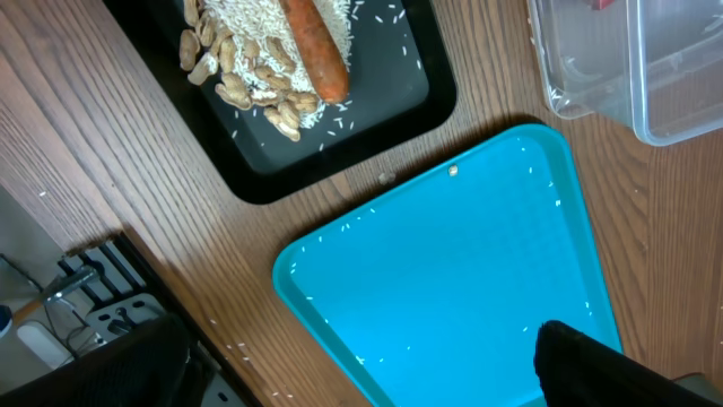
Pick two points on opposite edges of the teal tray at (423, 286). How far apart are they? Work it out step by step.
True size ≈ 30.8 cm
Edge pixels: (338, 363), (591, 234)
Size in pixels = √((591 - 338)² + (363 - 234)²) = 284 px
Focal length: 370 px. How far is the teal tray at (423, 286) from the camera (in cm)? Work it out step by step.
Depth = focal length · true size / size in pixels = 370 · 30.8 / 284 = 40.1 cm
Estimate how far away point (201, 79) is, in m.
0.27
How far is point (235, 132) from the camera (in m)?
0.30
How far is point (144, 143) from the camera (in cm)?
29.3
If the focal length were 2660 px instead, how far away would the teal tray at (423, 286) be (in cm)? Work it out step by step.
Depth = focal length · true size / size in pixels = 2660 · 30.8 / 284 = 288.5 cm
